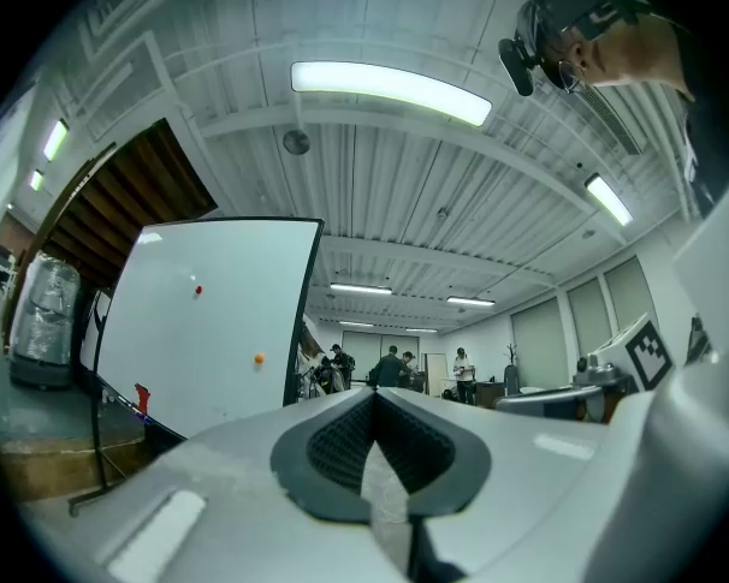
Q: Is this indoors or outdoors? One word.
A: Indoors
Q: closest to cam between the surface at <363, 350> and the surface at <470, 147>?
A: surface at <470, 147>
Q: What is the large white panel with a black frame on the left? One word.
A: Whiteboard
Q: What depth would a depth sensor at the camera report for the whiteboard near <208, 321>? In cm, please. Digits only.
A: 50
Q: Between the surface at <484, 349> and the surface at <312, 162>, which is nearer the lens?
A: surface at <312, 162>
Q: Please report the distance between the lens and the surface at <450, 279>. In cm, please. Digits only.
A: 327
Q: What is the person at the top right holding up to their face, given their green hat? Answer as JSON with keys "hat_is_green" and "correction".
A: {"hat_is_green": false, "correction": "The person's headgear is dark, not green, and no hand is seen holding anything to their face."}
